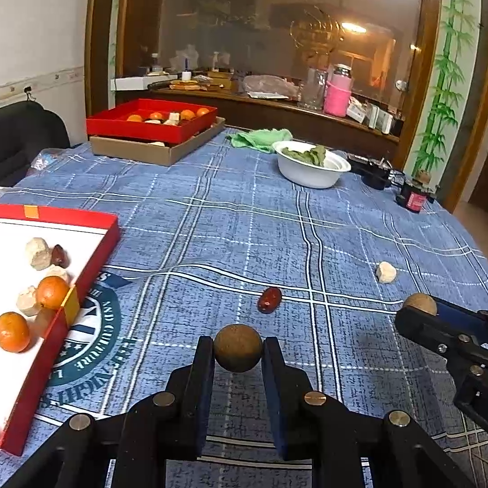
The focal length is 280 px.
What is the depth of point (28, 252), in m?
0.225
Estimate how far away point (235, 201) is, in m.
0.386
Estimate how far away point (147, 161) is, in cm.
46.9
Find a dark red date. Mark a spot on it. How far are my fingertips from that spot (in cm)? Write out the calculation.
Where the fingertips would meet: pixel (231, 347), depth ≈ 13.1 cm
Dark red date: pixel (269, 300), depth ≈ 23.7 cm
Forward = object depth - fingertip depth = 23.7 - 13.1 = 10.6 cm
Right of the fingertips ≈ 3.2 cm
Down from the fingertips ≈ -1.3 cm
Straight-line distance = √(forward² + right² + down²) = √(10.6² + 3.2² + (-1.3)²) = 11.1 cm
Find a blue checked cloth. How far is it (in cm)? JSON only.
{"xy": [213, 227], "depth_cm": 33.4}
